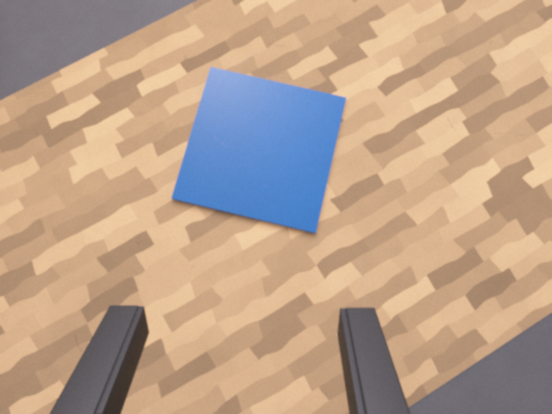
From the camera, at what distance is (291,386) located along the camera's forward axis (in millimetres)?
216

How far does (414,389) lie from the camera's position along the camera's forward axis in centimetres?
21.6

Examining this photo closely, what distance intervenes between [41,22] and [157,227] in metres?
0.144

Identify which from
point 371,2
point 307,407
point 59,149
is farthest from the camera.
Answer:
point 371,2

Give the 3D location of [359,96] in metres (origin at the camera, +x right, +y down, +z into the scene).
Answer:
(0.048, -0.064, 0.248)

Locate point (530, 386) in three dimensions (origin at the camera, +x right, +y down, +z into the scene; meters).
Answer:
(0.128, 0.091, 0.217)

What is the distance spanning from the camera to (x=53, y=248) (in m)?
0.229

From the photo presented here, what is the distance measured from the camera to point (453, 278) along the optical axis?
0.227 meters

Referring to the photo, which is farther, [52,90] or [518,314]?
[52,90]

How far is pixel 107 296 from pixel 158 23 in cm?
16.0

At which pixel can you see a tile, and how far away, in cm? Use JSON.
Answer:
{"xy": [260, 149], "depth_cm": 23.9}

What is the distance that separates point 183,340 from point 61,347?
0.202 feet

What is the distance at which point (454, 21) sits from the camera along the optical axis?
0.846ft

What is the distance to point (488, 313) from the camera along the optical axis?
0.224 meters

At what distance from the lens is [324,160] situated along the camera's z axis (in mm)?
238

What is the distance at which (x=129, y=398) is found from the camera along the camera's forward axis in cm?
21.4

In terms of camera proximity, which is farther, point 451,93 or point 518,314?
point 451,93

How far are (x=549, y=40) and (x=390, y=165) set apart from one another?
0.126 m
